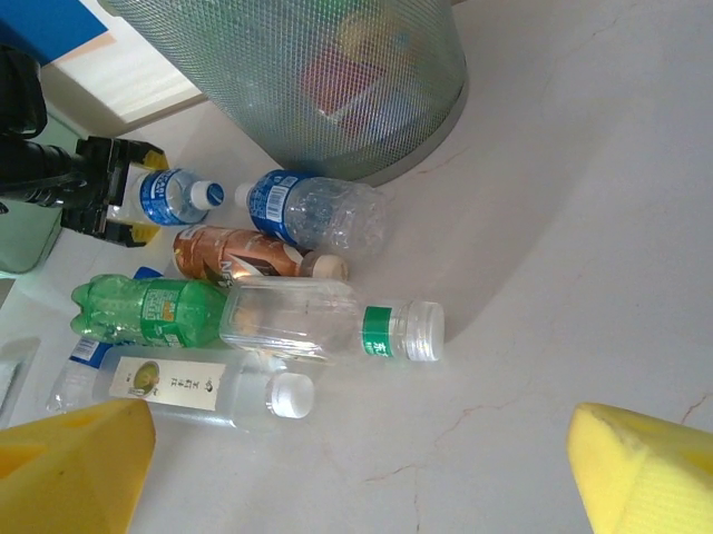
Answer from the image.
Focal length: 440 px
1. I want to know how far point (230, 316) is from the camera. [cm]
33.0
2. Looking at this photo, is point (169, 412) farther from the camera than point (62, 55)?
No
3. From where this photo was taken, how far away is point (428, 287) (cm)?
33.7
